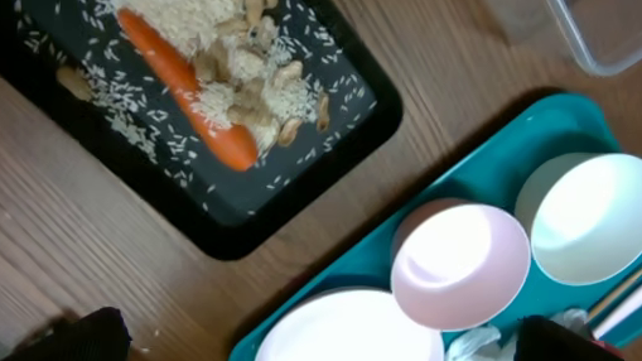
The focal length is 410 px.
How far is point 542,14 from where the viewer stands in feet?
1.05

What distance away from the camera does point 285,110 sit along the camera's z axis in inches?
12.40

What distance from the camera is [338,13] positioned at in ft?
0.94

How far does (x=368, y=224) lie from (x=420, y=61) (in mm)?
144

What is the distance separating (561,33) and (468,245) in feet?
0.64

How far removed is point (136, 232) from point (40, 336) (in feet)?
0.45

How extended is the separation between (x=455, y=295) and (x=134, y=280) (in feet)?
0.94

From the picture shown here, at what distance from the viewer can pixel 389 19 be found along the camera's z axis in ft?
1.01

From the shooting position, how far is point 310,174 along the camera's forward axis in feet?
1.10

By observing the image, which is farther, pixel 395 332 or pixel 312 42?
pixel 395 332

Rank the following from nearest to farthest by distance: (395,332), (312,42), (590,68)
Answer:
(590,68) < (312,42) < (395,332)

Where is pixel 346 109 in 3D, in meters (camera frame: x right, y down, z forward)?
(0.020, -0.056, 0.324)

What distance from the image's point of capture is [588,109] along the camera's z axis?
336 mm

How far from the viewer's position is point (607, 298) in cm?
42.7

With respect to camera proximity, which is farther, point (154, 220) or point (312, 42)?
point (154, 220)

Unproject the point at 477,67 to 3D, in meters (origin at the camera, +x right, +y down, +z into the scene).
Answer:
(0.126, -0.091, 0.330)

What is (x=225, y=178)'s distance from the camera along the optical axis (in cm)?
33.0
